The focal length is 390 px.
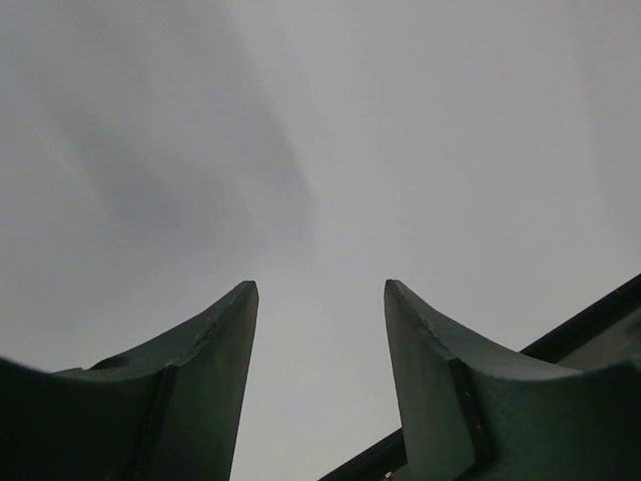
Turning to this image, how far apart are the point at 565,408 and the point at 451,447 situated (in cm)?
3.7

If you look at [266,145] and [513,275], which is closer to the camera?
[266,145]

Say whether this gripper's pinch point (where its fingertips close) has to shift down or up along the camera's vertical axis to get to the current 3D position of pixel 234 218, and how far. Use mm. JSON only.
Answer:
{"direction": "up", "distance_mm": 30}

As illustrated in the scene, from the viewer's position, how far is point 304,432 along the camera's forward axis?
10.96 inches

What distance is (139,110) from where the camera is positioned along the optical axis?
0.190 metres

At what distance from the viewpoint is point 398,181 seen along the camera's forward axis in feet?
0.796

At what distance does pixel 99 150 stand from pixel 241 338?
5.16 inches

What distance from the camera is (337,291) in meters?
0.253

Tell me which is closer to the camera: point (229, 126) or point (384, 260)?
point (229, 126)

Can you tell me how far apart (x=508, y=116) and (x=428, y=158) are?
6.4cm

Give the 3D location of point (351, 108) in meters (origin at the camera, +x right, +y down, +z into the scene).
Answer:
(0.017, -0.075, 0.221)

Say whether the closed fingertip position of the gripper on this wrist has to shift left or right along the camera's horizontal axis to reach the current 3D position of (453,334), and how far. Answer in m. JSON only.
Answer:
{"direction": "right", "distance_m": 0.033}

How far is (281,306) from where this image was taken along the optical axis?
244mm

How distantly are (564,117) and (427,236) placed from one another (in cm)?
12.8

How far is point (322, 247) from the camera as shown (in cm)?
24.0

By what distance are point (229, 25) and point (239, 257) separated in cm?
12.0

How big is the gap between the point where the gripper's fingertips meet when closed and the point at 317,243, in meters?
0.091

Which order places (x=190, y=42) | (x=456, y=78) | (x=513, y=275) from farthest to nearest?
(x=513, y=275) → (x=456, y=78) → (x=190, y=42)

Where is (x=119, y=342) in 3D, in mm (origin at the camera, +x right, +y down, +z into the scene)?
(-115, 58, 221)

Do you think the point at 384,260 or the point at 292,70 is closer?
the point at 292,70

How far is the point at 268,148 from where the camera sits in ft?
0.701

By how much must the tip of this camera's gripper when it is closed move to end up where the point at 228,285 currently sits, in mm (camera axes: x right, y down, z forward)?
(-52, 8, 80)

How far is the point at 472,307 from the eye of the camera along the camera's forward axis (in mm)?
292

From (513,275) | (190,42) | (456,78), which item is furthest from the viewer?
(513,275)

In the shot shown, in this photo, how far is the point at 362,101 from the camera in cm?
22.1

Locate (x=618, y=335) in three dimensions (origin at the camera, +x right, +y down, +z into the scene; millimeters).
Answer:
(271, 86, 349)

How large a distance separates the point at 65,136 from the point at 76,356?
119 millimetres
